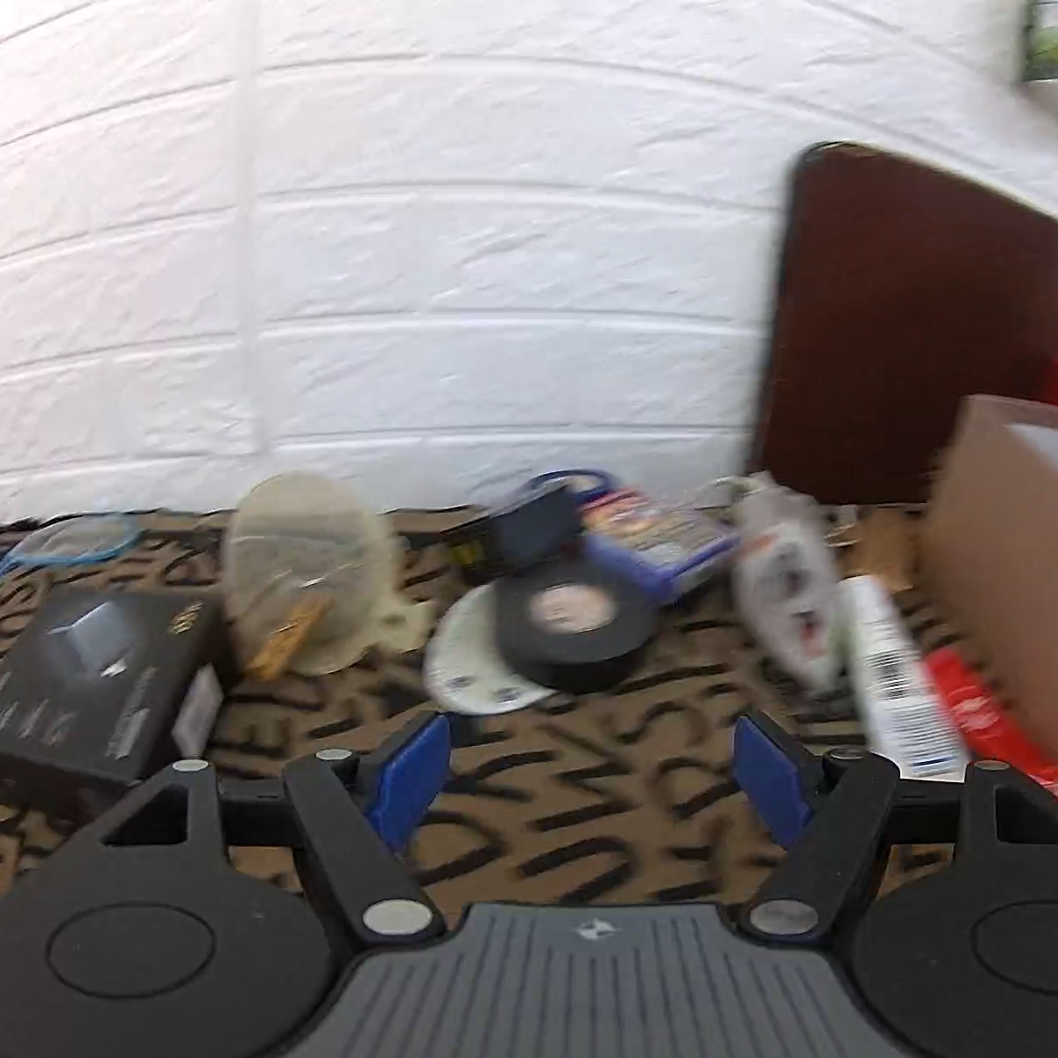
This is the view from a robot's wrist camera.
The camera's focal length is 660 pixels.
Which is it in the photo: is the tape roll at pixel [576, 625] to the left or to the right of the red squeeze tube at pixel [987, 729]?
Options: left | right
left

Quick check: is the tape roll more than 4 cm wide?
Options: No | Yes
Yes

